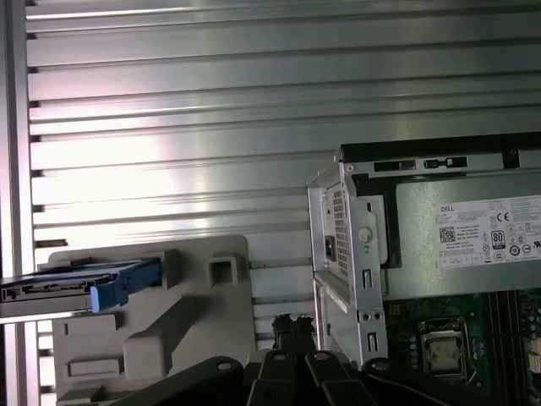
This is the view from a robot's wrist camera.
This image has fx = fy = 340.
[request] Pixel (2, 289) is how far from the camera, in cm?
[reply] 21.6
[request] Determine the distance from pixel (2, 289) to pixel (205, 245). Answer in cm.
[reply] 18.4
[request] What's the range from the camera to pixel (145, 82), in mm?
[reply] 381
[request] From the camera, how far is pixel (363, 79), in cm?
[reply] 38.5
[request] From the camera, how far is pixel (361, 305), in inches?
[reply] 7.9
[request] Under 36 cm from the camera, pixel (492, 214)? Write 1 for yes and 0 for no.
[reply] 1
